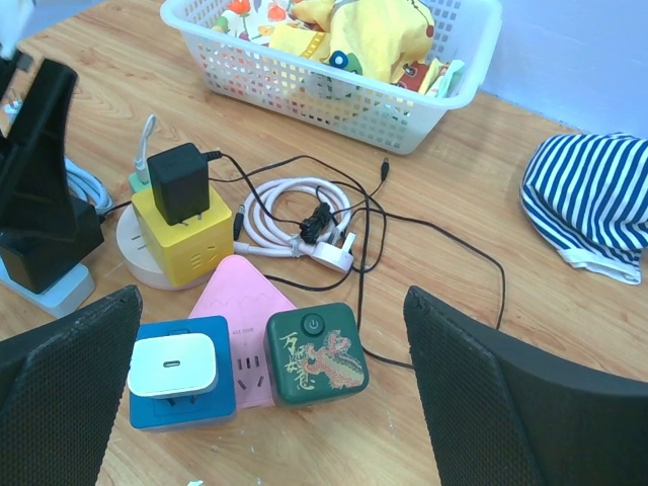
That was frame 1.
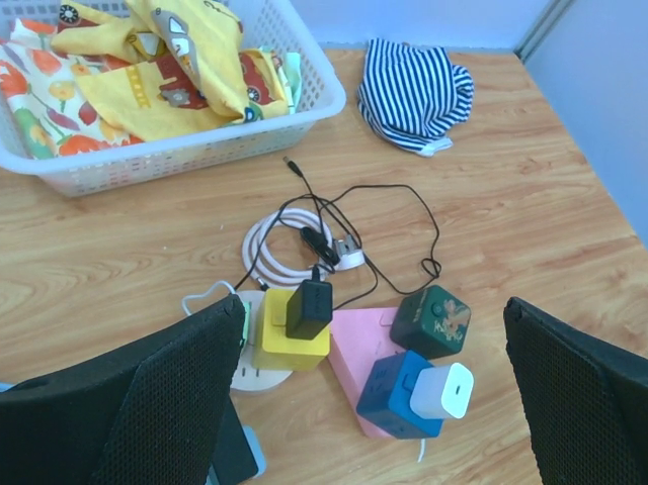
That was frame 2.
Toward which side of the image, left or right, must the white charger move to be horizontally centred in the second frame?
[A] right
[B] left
[B] left

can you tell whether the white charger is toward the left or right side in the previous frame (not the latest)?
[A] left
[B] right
[A] left

